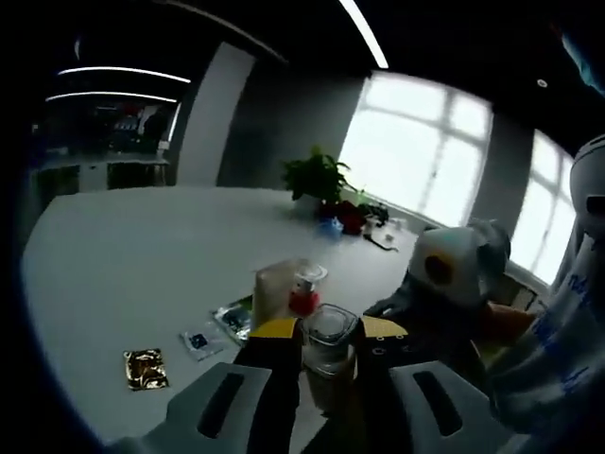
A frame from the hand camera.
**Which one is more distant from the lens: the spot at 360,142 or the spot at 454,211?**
spot at 360,142

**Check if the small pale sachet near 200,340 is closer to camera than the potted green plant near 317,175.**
Yes

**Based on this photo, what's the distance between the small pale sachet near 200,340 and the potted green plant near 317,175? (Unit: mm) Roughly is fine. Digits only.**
900

